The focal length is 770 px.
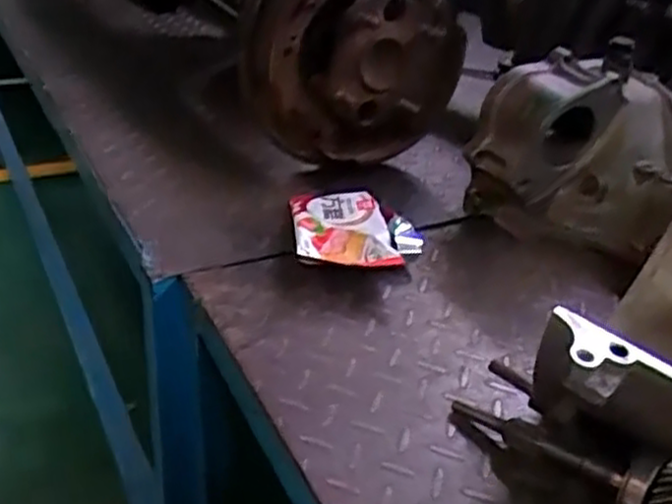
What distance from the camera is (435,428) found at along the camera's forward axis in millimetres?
519

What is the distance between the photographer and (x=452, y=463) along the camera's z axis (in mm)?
497

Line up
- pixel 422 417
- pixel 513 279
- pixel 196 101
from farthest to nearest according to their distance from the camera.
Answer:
pixel 196 101
pixel 513 279
pixel 422 417

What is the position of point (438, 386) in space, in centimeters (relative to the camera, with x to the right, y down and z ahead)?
(7.4, 9.7, 55.8)

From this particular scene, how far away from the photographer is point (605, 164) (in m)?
0.722

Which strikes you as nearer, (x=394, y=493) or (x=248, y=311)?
(x=394, y=493)

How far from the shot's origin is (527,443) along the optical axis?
1.672 feet

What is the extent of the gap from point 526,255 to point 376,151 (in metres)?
0.219

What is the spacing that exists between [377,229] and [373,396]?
0.208 meters

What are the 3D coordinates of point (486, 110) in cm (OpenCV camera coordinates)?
(14.6, -13.7, 74.7)

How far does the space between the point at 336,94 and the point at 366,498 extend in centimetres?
43.1

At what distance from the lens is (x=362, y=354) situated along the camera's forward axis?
1.897ft

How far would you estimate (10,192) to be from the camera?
7.478ft

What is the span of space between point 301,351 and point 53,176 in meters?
1.964

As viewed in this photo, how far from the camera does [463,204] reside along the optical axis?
0.783m

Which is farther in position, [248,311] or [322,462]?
[248,311]

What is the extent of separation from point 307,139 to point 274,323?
29.5 centimetres

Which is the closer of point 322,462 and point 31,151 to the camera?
point 322,462

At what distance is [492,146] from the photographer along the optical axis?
2.446ft

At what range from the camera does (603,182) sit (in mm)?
722

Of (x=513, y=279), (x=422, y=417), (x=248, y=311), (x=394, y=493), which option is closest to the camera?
(x=394, y=493)

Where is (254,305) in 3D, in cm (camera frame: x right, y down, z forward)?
(-6.5, 4.3, 61.4)

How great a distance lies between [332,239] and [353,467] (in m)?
0.257
